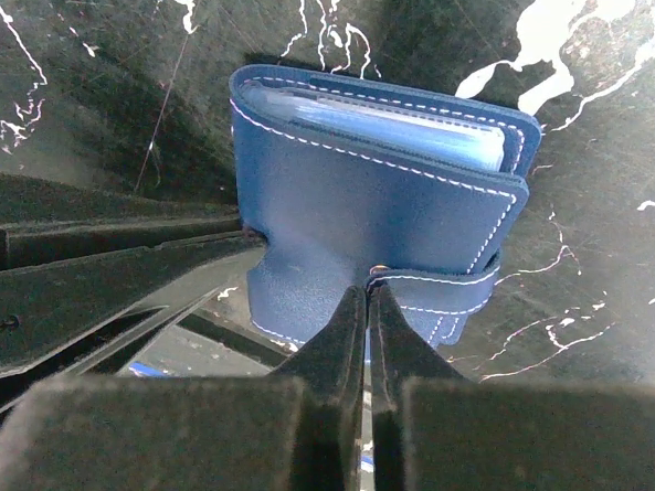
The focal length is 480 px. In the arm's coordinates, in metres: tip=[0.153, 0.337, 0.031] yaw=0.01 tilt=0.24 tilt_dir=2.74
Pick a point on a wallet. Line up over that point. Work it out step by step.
Wallet: pixel (384, 166)
Where the gripper would land: (379, 250)
Error right in the picture ≈ 0.004 m
Error up in the picture ≈ 0.049 m
Picture right, in the arm's axes = (cos(yaw), sin(yaw)) = (cos(0.01), sin(0.01)) = (1.000, 0.010)
Picture up, in the arm's axes = (-sin(yaw), cos(yaw)) = (-0.010, 1.000)
Move = error right × picture right + error up × picture up = 0.004 × (1.000, 0.010) + 0.049 × (-0.010, 1.000) = (0.004, 0.049) m
Target = tip + move = (0.153, 0.337) + (0.004, 0.049) = (0.157, 0.386) m
Length of the move = √(0.004² + 0.049²) = 0.049 m
Lined up already (within 0.02 m)? 0.049 ≥ 0.02, so no
